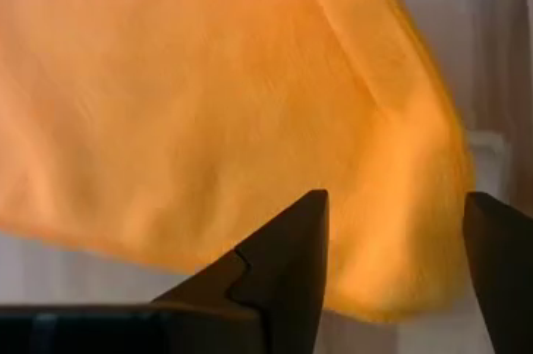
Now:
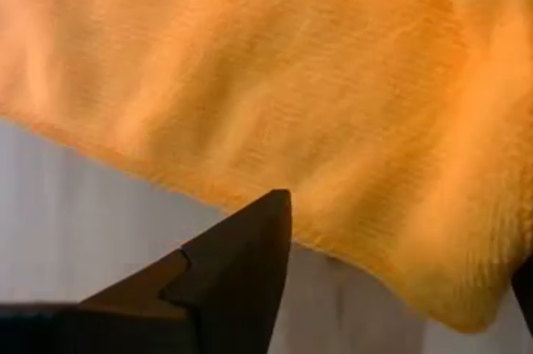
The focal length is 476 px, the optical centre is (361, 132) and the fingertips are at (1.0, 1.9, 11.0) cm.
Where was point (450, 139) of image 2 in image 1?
[397, 183]
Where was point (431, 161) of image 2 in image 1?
[380, 206]
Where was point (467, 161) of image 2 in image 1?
[411, 196]
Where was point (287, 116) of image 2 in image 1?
[264, 194]
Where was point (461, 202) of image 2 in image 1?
[410, 228]
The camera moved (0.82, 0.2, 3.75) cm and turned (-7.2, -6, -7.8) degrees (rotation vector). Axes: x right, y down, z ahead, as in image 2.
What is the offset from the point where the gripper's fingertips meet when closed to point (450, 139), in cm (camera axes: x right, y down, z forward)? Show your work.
Match in image 1: (397, 183)
Lens distortion: small
With the camera's turn undone = (397, 183) rotated by (7.2, 6, 7.8) degrees = (444, 131)
Disparity in y = 131 - 139 = -8 px, too small to triangulate
Depth by eye ≈ 10.3 cm
Right of the camera = (x - centre x) * depth / focal length = (450 - 361) * 10.3 / 476 = 1.9 cm
Down from the camera = (y - centre y) * depth / focal length = (139 - 132) * 10.3 / 476 = 0.2 cm
Offset = (right, down, depth) - fingertips = (1.9, 0.2, 10.3) - (1.0, 1.9, 11.0) = (0.9, -1.7, -0.7) cm
Is that point where the fingertips would close? no
